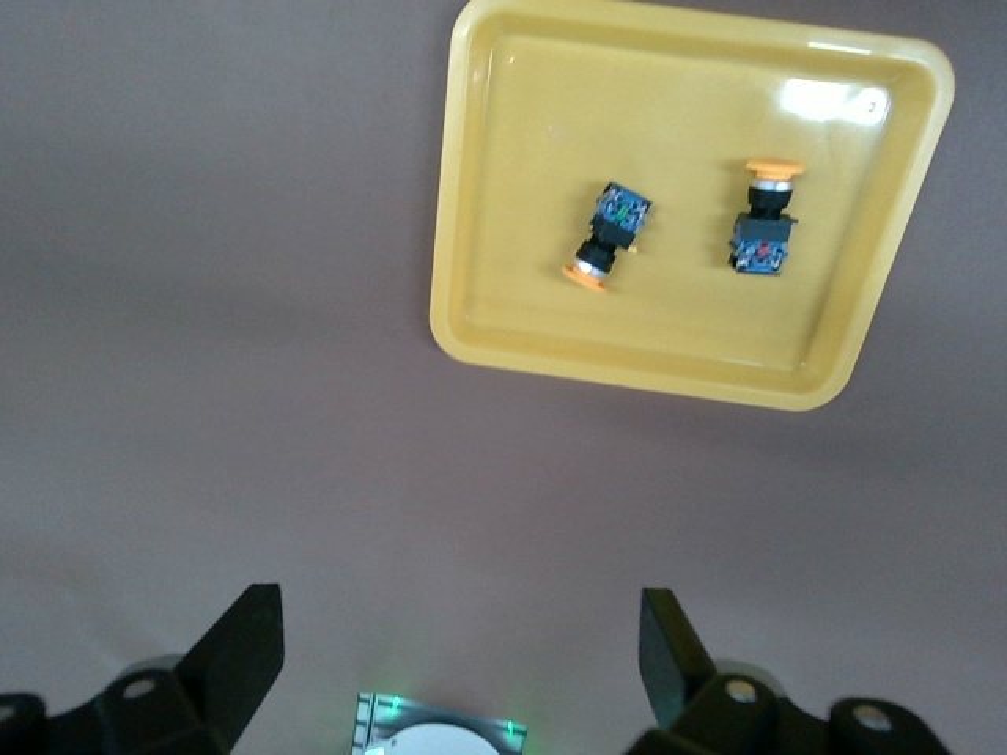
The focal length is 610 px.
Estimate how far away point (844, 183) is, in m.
0.446
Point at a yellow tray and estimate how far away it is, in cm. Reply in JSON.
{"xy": [504, 331], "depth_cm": 50.9}
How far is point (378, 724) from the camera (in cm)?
70.8
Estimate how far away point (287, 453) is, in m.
0.574
